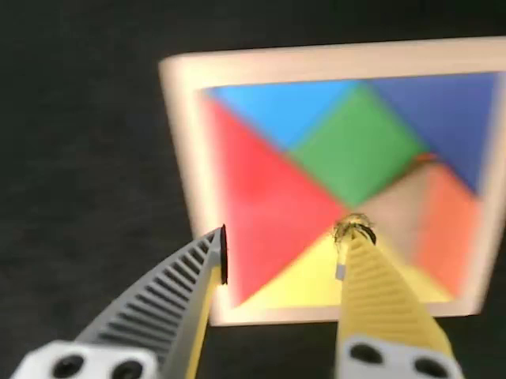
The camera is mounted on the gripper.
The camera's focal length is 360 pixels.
<question>To pick up the green square, how wide is it across? Tell me briefly.</question>
<answer>Maybe 3.5 cm.</answer>
<question>Tell me how far into the scene the green square sits, measured from the camera. Tell me briefly.</question>
<answer>I'd estimate 12.9 cm.</answer>
